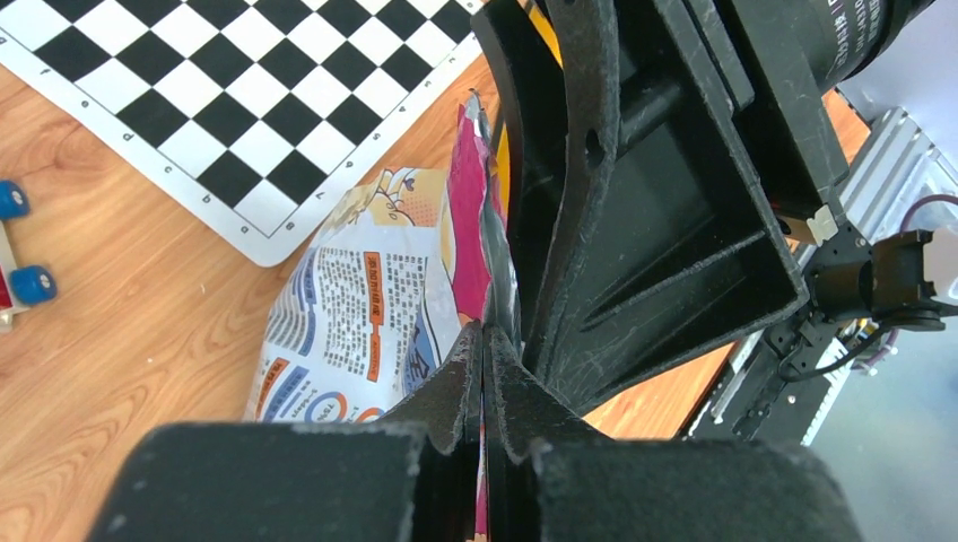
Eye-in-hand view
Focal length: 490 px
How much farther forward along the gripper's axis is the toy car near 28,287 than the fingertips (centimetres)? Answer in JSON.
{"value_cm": 12.1}
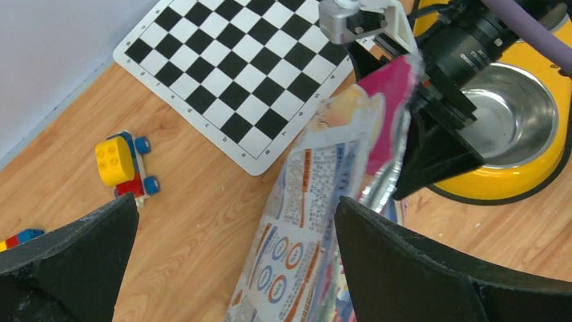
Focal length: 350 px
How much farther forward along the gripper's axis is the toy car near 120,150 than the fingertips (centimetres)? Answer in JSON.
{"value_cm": 21.8}
